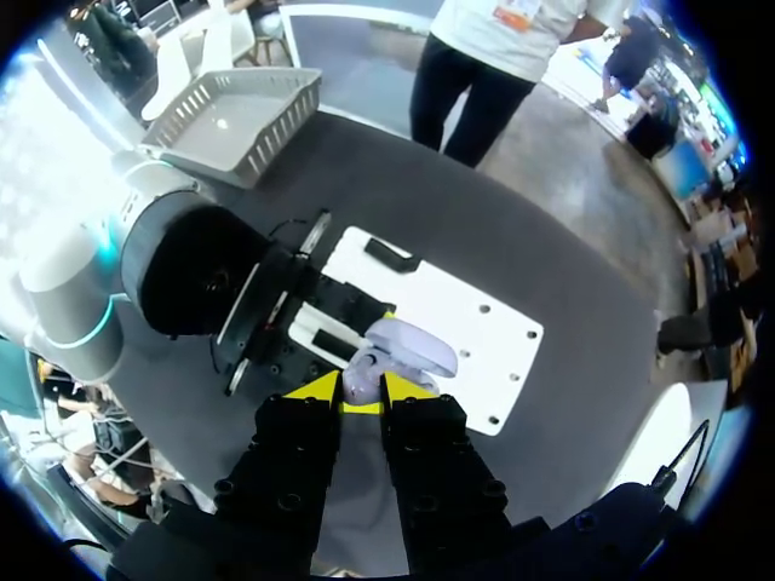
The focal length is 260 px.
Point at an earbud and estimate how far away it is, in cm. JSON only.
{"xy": [360, 383], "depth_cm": 10.4}
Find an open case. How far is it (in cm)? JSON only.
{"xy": [411, 349], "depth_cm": 10.9}
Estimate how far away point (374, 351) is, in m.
0.112
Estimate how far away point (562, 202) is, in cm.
110.1
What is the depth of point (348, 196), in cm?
33.1
